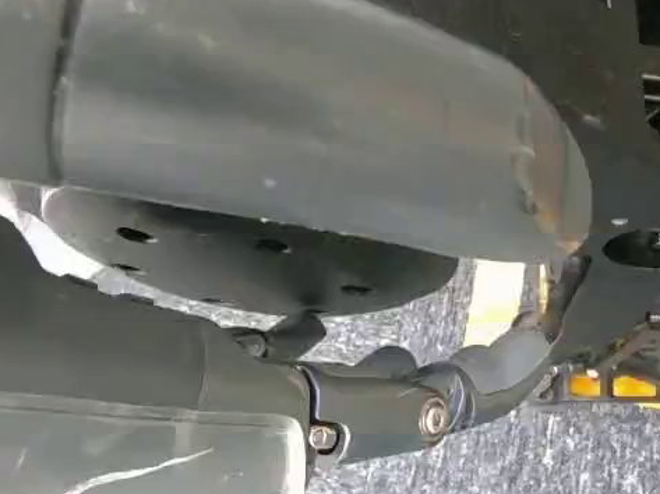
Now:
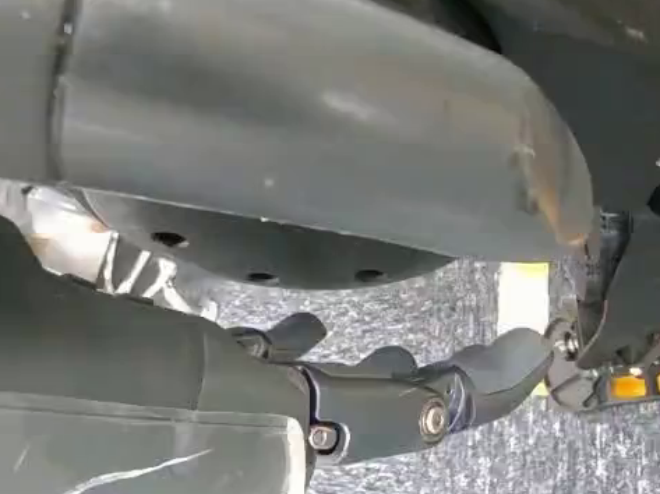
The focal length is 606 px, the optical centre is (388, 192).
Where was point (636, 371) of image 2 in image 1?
[593, 373]
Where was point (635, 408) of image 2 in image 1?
[588, 406]
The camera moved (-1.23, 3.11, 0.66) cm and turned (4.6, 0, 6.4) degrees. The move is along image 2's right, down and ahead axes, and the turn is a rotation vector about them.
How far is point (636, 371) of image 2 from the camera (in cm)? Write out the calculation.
In image 1: (593, 373)
Lens distortion: small
Without the rotation = (593, 373) rotated by (-4.6, 0, -6.4) degrees = (621, 402)
Shift in y = 402 - 371 = 31 px
Pixels from centre = 402 - 192 = 210 px
Depth = (focal length * move down - pixels from centre * move ahead) / shift = (606 * 3.11 - 210 * 0.66) / 31 = (1884.66 - 138.6) / 31 = 1746.06 / 31 = 56.3 cm
